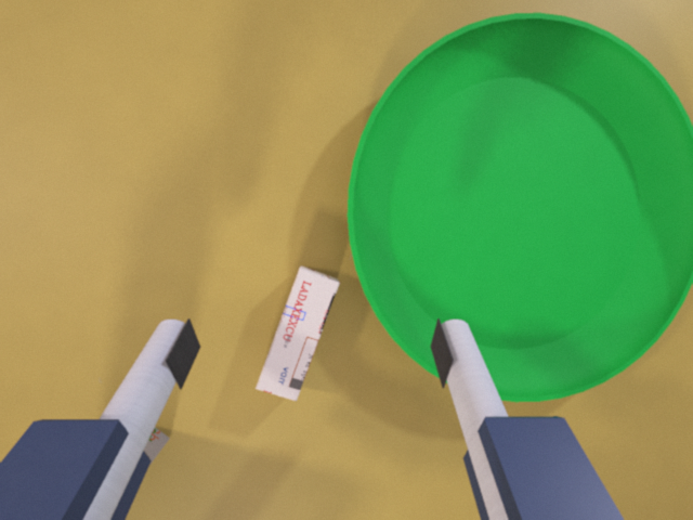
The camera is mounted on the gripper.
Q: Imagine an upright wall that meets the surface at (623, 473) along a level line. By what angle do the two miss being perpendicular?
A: 0°
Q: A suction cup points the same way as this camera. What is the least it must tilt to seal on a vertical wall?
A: 83°
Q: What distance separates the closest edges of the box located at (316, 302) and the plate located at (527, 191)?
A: 0.010 meters
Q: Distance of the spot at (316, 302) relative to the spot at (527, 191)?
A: 0.135 meters
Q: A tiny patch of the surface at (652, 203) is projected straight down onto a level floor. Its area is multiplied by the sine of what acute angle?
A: 67°
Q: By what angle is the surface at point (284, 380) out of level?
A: 0°
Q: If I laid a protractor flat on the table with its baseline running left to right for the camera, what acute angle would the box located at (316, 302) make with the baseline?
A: 70°
